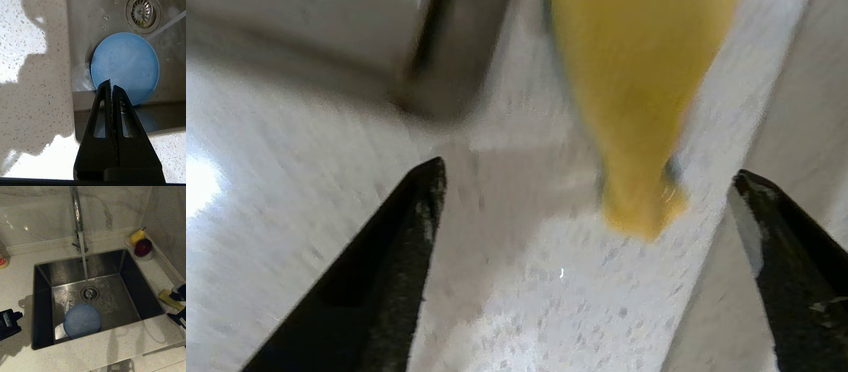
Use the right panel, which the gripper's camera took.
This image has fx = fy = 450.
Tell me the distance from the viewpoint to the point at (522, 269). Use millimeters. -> 158 millimeters
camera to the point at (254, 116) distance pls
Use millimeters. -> 137 millimeters
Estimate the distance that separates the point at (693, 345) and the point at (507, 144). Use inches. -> 4 inches
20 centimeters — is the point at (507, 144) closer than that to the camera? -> yes
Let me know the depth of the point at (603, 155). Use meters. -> 0.16 meters
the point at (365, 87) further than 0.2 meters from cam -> no
